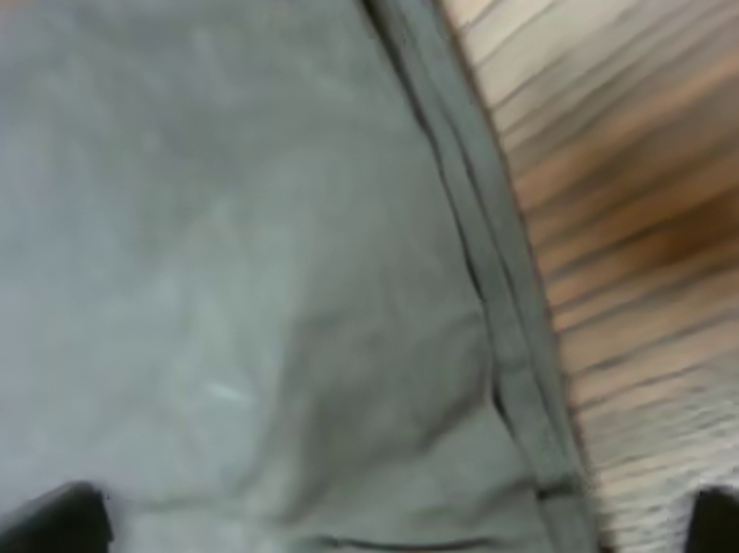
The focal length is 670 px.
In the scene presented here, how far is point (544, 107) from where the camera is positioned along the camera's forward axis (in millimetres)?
131

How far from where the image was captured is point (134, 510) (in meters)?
0.196

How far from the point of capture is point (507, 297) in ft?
0.471

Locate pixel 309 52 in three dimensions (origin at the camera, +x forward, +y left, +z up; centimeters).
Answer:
(14.5, 1.3, 4.9)

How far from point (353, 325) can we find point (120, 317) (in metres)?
0.066

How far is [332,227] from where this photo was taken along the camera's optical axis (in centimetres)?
15.3

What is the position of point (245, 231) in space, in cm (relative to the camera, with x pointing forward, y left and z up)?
(16.1, 2.9, 1.1)

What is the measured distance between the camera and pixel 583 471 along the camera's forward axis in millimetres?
147

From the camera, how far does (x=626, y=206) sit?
5.14 inches

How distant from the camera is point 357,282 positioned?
0.154 metres

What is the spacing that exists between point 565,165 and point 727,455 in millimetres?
69

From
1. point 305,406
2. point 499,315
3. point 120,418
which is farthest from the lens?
point 120,418

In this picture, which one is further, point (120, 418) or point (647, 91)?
point (120, 418)

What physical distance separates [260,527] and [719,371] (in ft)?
0.401

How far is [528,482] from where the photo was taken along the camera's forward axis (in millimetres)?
152

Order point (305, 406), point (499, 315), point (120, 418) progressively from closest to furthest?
point (499, 315), point (305, 406), point (120, 418)

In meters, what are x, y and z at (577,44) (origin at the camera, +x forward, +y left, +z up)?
(0.126, -0.040, 0.045)

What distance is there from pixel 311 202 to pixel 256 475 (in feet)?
0.249

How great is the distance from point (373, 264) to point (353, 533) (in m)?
0.072

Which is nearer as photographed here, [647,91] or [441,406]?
[647,91]

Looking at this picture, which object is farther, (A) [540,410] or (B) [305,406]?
(B) [305,406]

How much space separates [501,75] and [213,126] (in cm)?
6.8

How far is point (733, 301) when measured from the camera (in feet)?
0.419
